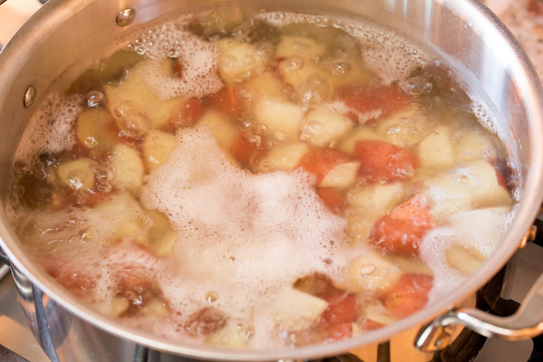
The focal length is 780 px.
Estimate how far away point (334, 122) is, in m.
0.425
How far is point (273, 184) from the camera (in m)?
0.405
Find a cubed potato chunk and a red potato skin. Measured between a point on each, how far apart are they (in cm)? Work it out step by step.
Cubed potato chunk: pixel (468, 188), depth ≈ 39.5 cm
Red potato skin: pixel (374, 99), depth ≈ 43.8 cm
Gap in the image plane ≈ 6.5 cm
Depth gap = 43.8 − 39.5 = 4.3 cm
Total distance = √(gap in the image plane² + depth gap²) = √(6.5² + 4.3²) = 7.8 cm
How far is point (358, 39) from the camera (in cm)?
46.6
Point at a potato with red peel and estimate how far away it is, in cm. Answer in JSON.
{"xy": [403, 228], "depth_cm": 38.3}
